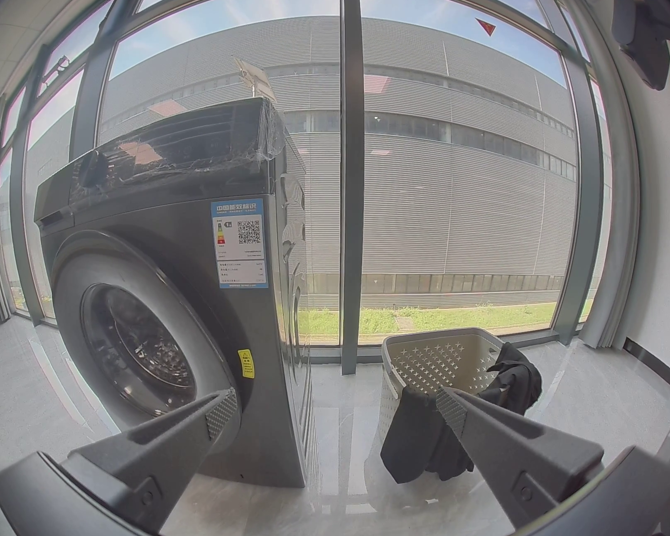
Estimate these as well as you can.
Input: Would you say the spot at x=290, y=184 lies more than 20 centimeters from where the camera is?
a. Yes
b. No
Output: a. Yes
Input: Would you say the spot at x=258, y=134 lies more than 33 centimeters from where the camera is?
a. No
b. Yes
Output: a. No
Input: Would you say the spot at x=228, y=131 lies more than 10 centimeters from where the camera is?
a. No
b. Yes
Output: b. Yes
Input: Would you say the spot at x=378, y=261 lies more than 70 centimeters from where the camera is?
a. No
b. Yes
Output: b. Yes
